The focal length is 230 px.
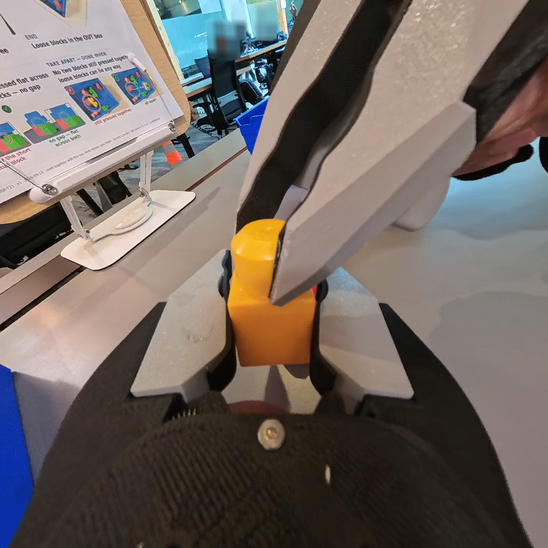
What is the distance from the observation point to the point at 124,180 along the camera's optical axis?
3.461 metres

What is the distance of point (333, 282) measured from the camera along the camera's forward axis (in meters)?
0.104

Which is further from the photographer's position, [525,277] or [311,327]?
[525,277]

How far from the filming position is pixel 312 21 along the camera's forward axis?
8.1 centimetres

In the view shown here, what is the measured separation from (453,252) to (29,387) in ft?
1.415

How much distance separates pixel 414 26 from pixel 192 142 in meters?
4.574

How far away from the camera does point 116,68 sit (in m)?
0.303

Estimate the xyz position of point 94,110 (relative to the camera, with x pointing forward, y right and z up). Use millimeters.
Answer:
(287, -224, 205)

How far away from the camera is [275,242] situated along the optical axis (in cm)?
7.7

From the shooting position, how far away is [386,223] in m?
0.060

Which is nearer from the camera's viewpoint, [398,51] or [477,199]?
[398,51]

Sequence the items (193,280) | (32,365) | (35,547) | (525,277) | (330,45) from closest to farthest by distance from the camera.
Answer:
(35,547) → (330,45) → (193,280) → (525,277) → (32,365)

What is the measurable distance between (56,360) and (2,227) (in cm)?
177.8

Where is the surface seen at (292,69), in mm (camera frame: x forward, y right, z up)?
(83, 7, 74)

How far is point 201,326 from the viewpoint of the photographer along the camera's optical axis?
0.081 metres

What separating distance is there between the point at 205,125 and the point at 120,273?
3823mm

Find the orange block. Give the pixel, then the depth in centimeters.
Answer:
[268,326], 9.1 centimeters

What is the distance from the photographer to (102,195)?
6.401ft
